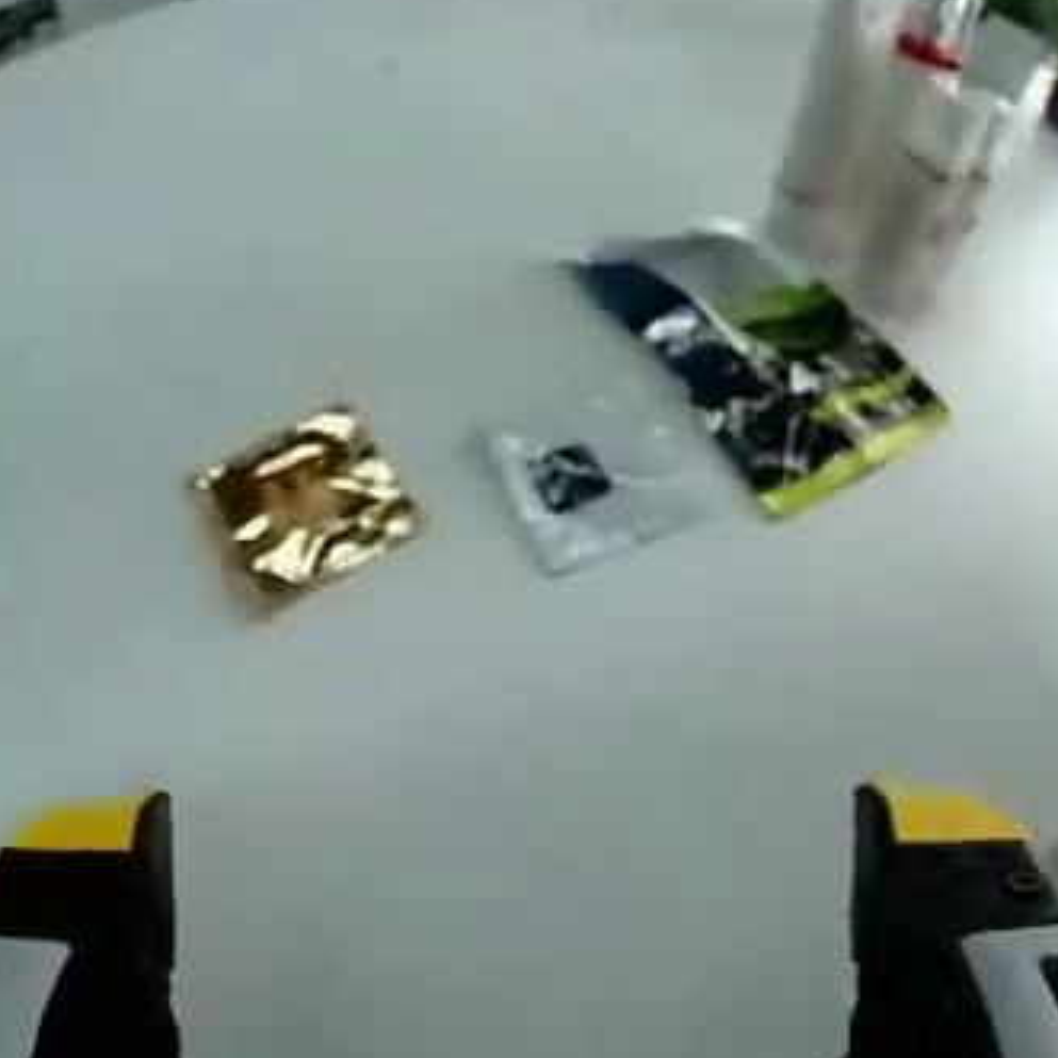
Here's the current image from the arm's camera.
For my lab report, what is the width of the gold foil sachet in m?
0.06 m
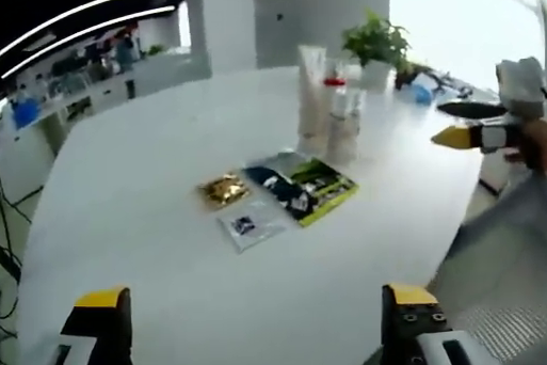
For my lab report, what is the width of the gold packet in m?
0.06 m
